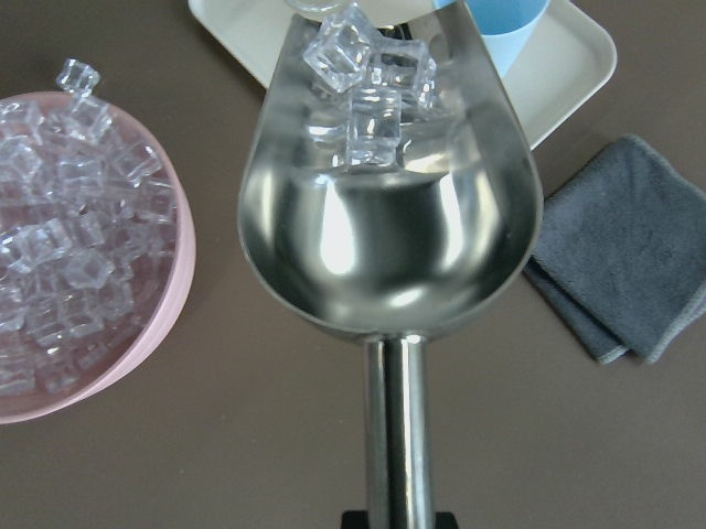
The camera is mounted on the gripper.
How far away does the point at (590, 28) sit from the point where this was shot? Roughly is fine.
16 in

How far away does the point at (327, 247) sit from the point where this was shot? Roughly is fine.
6 in

How far away does the point at (531, 100) sit from the point where this was shot? Roughly is fine.
16 in

How far away does the point at (181, 374) sit from the point where this was shot? Roughly is fine.
14 in

How far away does the point at (282, 110) sit from the point where this was shot? Roughly is fine.
6 in

How far away does the point at (27, 257) sit from the point where this was shot? Roughly is fine.
14 in

Can you tell how far the point at (587, 196) is from the camera? Roughly is fine.
15 in

In three-dimensional space, how far apart are the point at (587, 196) and the point at (327, 247)? Roughly is fine.
12 in

